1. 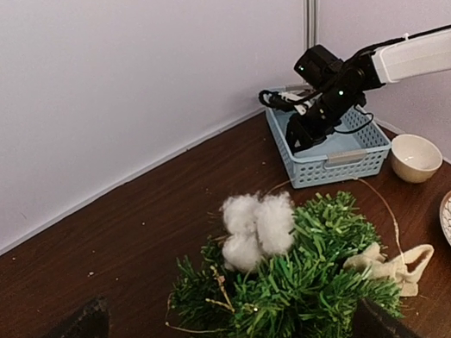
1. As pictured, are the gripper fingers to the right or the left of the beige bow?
Left
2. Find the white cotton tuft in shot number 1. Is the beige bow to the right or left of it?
Right
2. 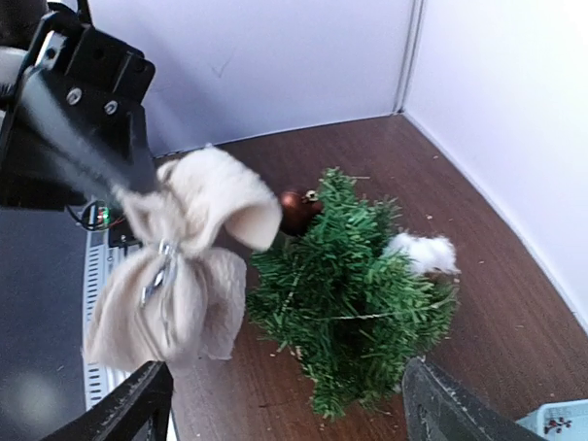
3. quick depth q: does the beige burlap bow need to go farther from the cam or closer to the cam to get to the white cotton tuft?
Farther
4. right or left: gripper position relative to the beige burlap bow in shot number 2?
Right
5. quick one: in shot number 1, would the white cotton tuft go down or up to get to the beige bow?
Down
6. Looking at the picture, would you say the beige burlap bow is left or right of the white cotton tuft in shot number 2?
Left
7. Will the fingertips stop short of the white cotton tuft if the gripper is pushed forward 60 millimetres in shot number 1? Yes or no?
Yes
